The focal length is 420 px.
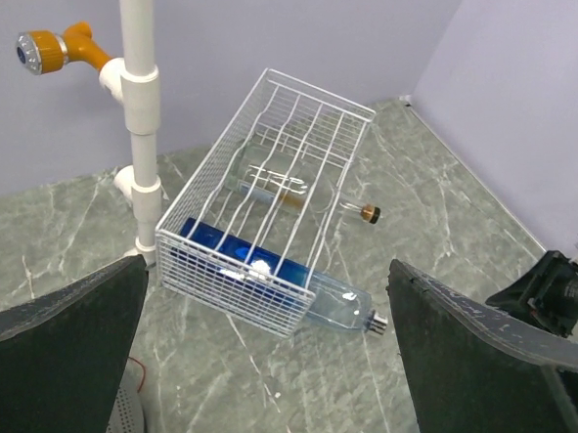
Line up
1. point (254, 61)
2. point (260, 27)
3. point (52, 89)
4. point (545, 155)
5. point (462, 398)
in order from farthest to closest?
point (545, 155)
point (254, 61)
point (260, 27)
point (52, 89)
point (462, 398)

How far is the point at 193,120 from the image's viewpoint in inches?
28.78

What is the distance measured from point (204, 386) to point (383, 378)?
248 millimetres

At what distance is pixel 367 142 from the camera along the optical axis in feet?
2.892

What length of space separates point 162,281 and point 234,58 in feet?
1.211

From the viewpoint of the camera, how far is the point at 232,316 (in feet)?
1.966

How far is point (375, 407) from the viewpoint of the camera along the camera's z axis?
0.568 metres

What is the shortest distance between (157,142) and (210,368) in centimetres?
39.0

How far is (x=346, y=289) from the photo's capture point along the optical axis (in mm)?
571

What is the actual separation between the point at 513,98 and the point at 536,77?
57mm

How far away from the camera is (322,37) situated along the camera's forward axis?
744mm

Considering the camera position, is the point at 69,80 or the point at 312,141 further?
the point at 312,141

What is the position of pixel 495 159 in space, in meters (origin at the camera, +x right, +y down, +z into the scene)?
(0.437, -0.120, 0.895)

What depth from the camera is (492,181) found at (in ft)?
3.016

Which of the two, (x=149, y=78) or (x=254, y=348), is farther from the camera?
(x=254, y=348)

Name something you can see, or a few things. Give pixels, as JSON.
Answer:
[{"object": "blue bottle", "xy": [251, 260]}, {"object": "clear bottle", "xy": [271, 182]}]

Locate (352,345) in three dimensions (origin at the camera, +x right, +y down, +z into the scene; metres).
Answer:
(0.092, 0.188, 0.613)

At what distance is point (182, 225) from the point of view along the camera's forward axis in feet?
1.889
